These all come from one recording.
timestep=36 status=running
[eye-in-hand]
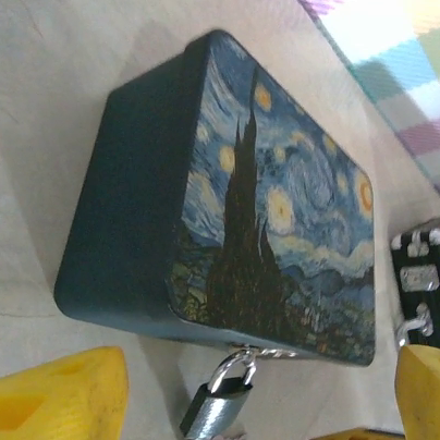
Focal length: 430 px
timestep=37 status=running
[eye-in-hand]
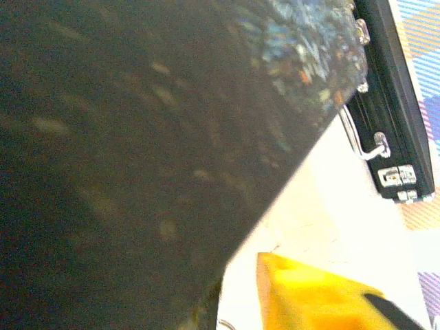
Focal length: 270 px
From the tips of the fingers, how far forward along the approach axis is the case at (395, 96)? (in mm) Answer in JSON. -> {"estimate_mm": 259}
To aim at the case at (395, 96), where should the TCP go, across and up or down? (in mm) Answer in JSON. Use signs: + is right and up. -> {"right_mm": 217, "up_mm": 6}
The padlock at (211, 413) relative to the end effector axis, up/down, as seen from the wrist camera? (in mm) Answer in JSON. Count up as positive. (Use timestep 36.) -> {"up_mm": -110}
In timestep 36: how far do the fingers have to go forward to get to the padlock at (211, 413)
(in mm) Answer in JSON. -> {"estimate_mm": 76}
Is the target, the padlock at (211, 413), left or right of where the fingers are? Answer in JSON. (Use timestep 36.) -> {"estimate": "left"}
